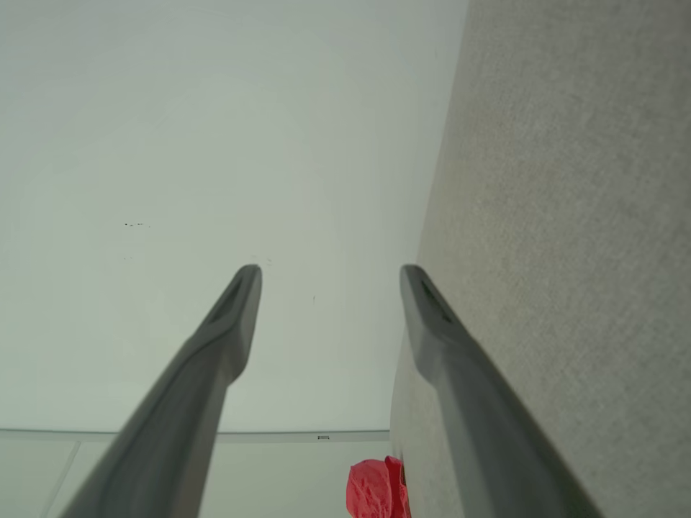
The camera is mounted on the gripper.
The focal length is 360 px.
What's the depth to the garment at (376, 489)? Give it in centimeters.
=> 57.7 centimetres
How far into the scene is the point at (587, 74), counting from the camera? Give it in centimeters.
=> 16.6 centimetres
Can you tell how far the point at (47, 367) is from the camera? Give it in centimeters.
=> 91.6 centimetres
Please tell me the depth of the point at (493, 250) as seen from the camera. Give it in centimeters.
=> 25.7 centimetres
How far off is the point at (286, 67) from whoever took this picture? Give it in centimeters.
=> 50.5 centimetres
What's the z-distance of the point at (624, 401) from the camera? Give it in centimeters.
=> 15.4 centimetres
Report the depth value at the point at (404, 27). Give it in centimeters.
=> 48.2 centimetres
Give the 3D distance separating the garment at (376, 489) and the point at (404, 27). Give it in centimeters.
=> 70.8 centimetres
